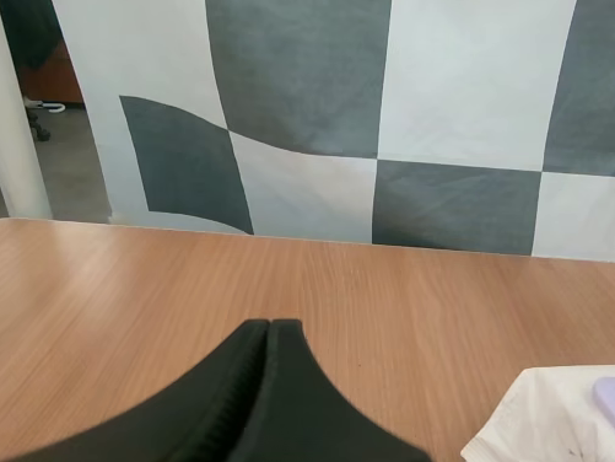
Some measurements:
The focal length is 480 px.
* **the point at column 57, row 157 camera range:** 101 inches
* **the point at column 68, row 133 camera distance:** 115 inches
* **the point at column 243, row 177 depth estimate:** 19 inches
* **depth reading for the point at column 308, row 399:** 3 inches
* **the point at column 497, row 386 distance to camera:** 12 inches
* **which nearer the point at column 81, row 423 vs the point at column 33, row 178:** The point at column 81, row 423
